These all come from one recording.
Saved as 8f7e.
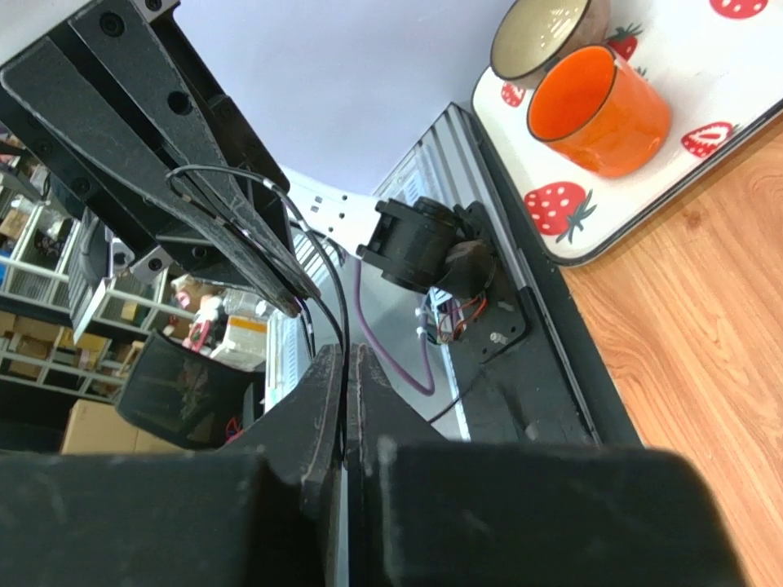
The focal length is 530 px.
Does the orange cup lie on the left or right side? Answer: Right
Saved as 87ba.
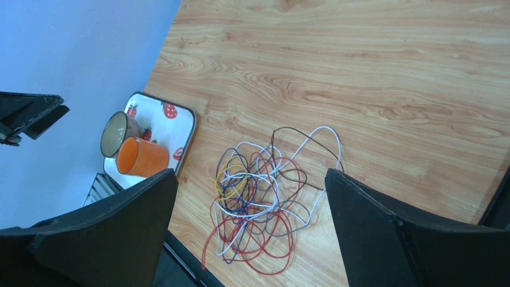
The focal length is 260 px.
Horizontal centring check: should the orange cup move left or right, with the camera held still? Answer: Right
